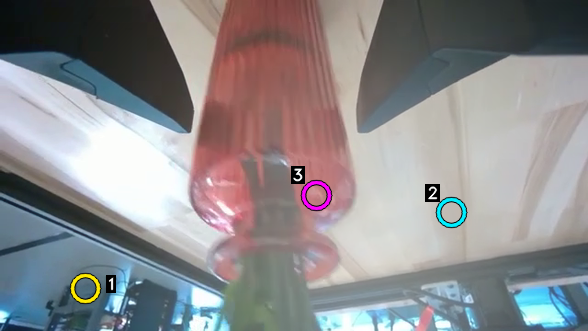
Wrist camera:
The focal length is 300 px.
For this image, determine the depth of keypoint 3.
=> Roughly 0.078 m.
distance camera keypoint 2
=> Roughly 0.318 m.
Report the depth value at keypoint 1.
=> Roughly 2.886 m.
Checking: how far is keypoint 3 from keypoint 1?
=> Roughly 3.678 m.
